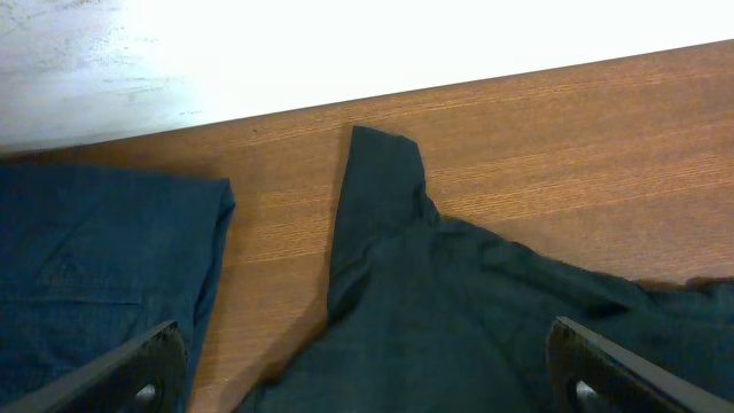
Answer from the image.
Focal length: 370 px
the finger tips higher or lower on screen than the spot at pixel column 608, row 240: Lower
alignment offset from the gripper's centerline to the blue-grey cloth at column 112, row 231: Left 22.1 cm, down 8.7 cm
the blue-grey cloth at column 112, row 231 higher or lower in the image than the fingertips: Higher
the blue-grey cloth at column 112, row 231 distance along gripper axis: 20.6 cm
